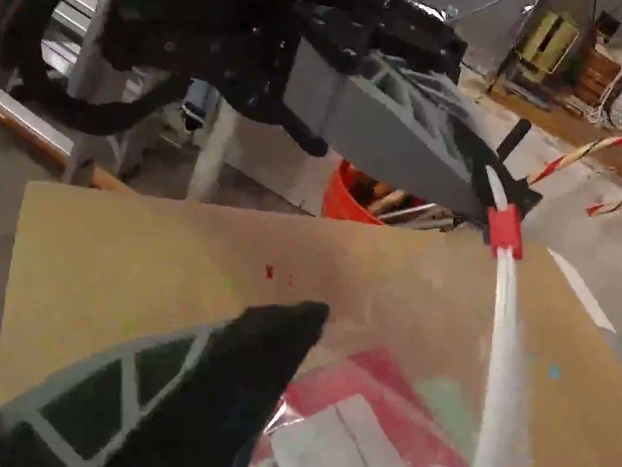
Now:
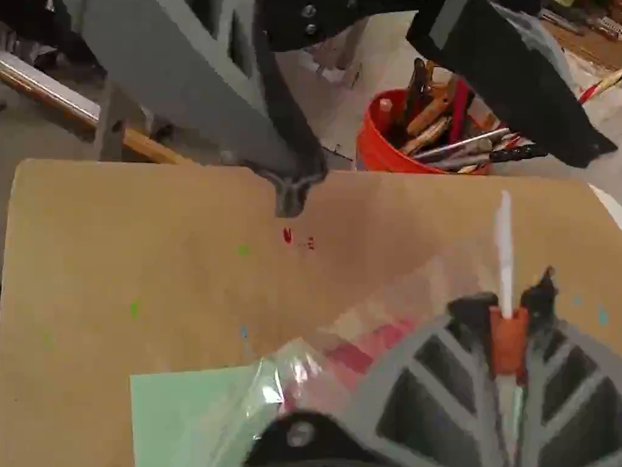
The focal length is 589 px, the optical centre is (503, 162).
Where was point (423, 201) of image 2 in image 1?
[396, 254]
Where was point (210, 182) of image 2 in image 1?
[201, 218]
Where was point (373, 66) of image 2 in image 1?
hidden
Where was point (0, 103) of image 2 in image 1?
out of view
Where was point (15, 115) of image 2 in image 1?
out of view
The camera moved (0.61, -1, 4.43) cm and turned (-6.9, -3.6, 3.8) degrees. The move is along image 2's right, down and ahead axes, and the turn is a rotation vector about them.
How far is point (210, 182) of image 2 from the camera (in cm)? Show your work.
Same point in image 1: (201, 218)
Lens distortion: too large to triangulate
Depth ≈ 39.3 cm
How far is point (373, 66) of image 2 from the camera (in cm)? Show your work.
Same point in image 1: hidden, so can't triangulate
Depth ≈ 152.9 cm
